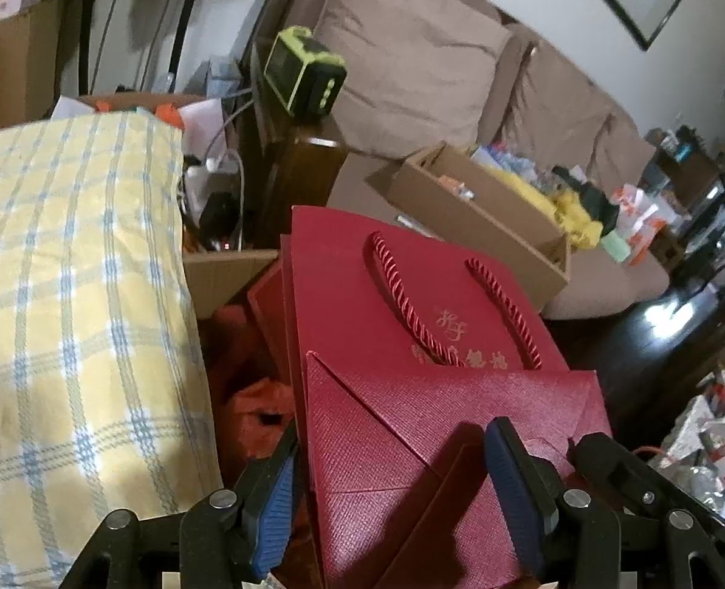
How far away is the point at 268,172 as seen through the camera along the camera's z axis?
1.418ft

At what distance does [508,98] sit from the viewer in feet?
3.371

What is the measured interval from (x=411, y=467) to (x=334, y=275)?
0.077 metres

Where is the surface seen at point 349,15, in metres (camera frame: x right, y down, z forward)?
(-0.044, -0.601, 0.643)

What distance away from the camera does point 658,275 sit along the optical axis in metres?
1.322

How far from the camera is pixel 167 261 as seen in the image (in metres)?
0.217

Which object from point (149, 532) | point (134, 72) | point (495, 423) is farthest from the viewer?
point (134, 72)

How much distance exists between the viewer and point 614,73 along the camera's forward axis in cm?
133.4

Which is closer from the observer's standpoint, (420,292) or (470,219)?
(420,292)

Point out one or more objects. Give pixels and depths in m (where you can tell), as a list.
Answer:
- dark red paper gift bag (438, 340): 0.145 m
- yellow plaid pillow (37, 303)

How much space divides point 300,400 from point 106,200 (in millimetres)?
213

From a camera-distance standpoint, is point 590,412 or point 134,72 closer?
point 590,412

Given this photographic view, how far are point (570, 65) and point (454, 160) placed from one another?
2.736ft

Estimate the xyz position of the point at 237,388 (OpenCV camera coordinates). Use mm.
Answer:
(-116, 83, 325)

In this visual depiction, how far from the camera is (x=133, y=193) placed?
22.2 cm

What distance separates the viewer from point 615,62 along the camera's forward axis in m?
1.276

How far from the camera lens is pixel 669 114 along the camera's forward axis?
66.88 inches

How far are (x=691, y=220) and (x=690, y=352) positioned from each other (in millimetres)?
1171
